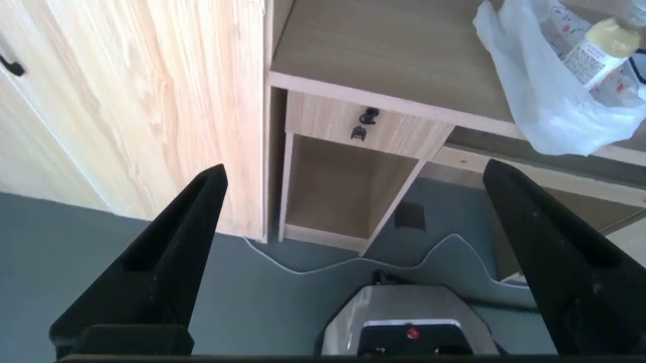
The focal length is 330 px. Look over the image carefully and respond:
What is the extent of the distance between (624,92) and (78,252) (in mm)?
1326

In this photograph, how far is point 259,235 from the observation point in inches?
38.70

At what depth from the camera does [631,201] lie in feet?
2.16

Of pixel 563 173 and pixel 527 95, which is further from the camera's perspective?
pixel 563 173

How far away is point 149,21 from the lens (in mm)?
454

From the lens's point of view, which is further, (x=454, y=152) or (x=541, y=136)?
(x=454, y=152)

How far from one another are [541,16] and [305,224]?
748mm

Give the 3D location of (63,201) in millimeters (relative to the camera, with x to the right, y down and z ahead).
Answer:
(-769, 32, 962)

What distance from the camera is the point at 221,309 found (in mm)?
960

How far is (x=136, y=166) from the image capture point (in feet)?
2.46

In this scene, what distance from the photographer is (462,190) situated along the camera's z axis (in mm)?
1313

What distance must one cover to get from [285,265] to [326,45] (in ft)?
2.34

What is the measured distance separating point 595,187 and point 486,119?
0.31 m

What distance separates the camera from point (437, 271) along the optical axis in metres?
1.11

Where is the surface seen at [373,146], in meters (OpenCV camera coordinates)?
(0.100, -0.083, 0.627)

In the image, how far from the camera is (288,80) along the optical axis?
1.669 ft

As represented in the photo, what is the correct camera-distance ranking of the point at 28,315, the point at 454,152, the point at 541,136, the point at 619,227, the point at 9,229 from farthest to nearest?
the point at 9,229, the point at 28,315, the point at 619,227, the point at 454,152, the point at 541,136

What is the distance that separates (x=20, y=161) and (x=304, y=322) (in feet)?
2.81

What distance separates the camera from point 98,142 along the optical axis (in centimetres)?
69.6

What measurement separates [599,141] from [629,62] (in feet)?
0.76

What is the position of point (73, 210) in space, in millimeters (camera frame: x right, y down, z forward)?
(-805, 64, 1047)

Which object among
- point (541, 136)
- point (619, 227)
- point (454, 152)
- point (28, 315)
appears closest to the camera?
point (541, 136)
